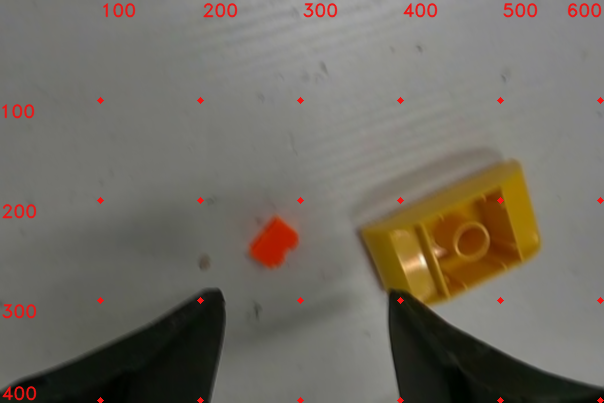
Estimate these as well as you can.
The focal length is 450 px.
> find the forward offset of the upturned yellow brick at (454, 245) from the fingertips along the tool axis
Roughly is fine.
20 millimetres
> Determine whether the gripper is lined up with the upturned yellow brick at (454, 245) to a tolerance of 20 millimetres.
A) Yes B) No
B
